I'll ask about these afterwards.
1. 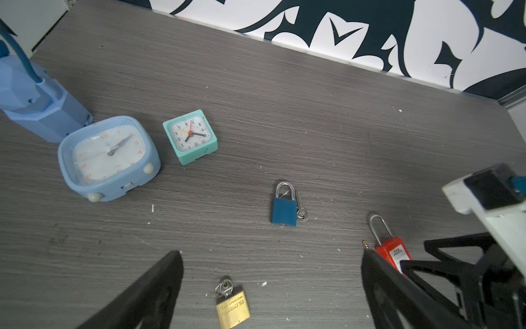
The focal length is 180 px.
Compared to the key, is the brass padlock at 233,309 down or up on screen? Down.
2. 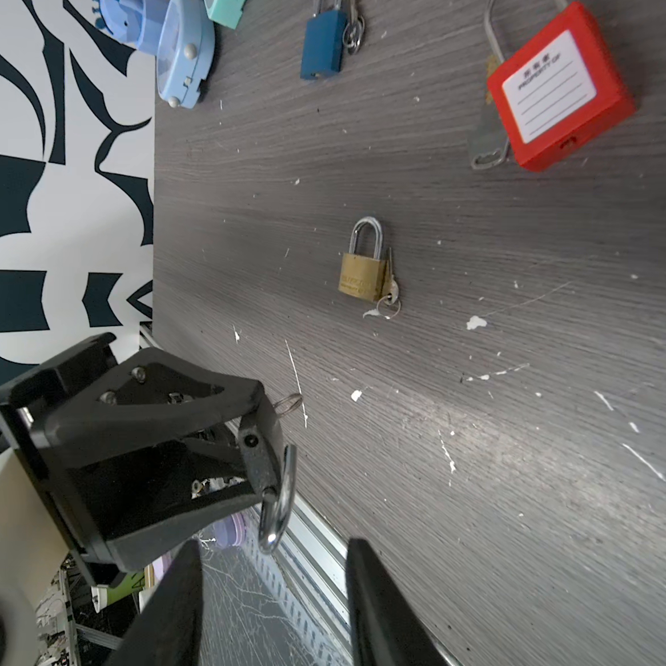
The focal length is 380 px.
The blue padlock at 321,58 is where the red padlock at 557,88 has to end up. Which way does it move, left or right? Left.
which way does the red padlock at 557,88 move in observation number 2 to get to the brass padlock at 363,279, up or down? Down.
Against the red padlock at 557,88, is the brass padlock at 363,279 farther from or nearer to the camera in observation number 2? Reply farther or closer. Farther.
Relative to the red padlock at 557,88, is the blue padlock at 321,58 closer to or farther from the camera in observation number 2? Farther.
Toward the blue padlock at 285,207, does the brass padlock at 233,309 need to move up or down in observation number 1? Up.
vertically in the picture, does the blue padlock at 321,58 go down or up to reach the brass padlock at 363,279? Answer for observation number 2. Down.
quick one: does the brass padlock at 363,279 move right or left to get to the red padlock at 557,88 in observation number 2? Right.
